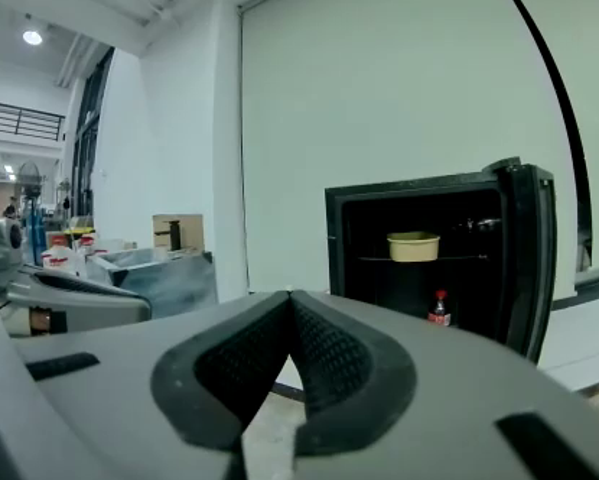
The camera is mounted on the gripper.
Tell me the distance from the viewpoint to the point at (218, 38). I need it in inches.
39.3
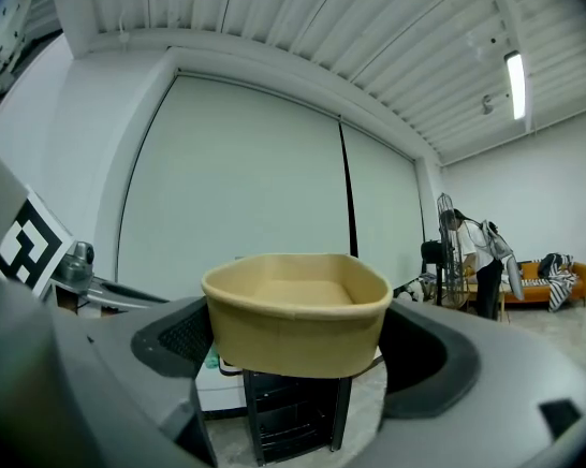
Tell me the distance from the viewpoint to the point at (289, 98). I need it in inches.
52.6
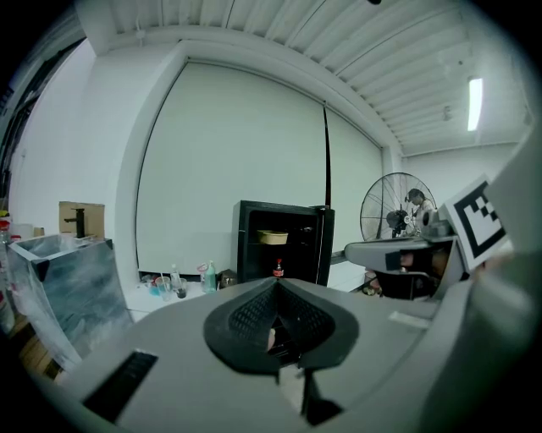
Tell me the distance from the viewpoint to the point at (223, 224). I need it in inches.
37.4
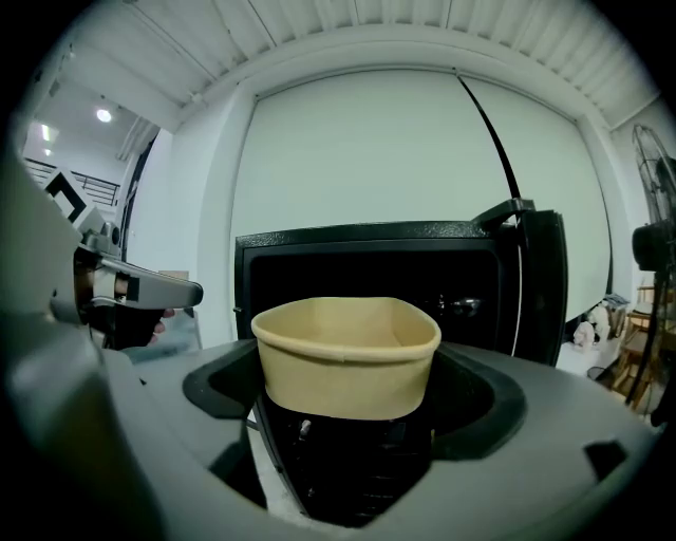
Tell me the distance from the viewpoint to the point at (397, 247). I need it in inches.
6.6
